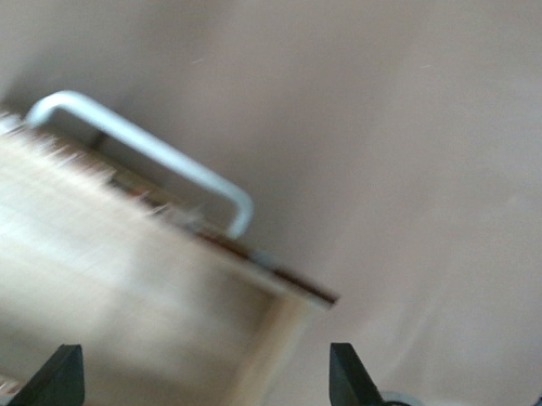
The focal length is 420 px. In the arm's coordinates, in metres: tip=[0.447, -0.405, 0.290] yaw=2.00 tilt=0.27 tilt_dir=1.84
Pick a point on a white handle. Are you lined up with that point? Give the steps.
White handle: at (85, 108)
Where the gripper would land: (161, 249)
Offset right in the picture ≈ -0.060 m
Offset up in the picture ≈ 0.122 m
Picture right, in the arm's axes = (cos(yaw), sin(yaw)) = (cos(2.00), sin(2.00)) = (-0.416, 0.909)
Picture up, in the arm's axes = (-sin(yaw), cos(yaw)) = (-0.909, -0.416)
Move = offset right × picture right + offset up × picture up = -0.060 × (-0.416, 0.909) + 0.122 × (-0.909, -0.416) = (-0.086, -0.105) m
Goal = tip + move = (0.447, -0.405) + (-0.086, -0.105) = (0.361, -0.510) m
Distance to move = √((-0.086)² + (-0.105)²) = 0.136 m
Lined up (within 0.02 m)? 0.136 ≥ 0.02, so no
